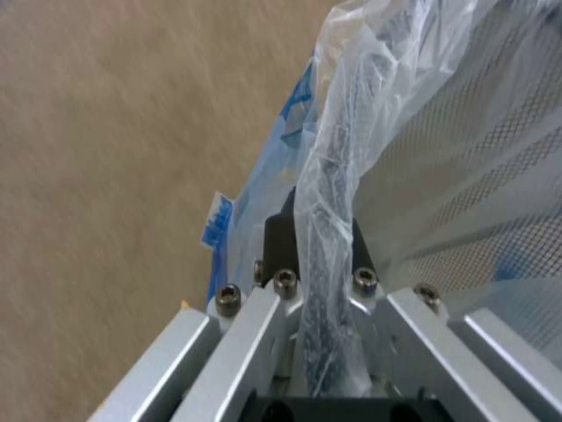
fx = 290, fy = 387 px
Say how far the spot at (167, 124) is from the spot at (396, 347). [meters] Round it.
0.47 meters.
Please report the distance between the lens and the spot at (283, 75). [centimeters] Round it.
59 centimeters.
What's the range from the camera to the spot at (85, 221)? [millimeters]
395 millimeters.
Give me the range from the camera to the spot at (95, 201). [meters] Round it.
0.41 meters.
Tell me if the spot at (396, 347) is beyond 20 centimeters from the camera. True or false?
False.
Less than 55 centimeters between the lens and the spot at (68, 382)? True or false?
True.
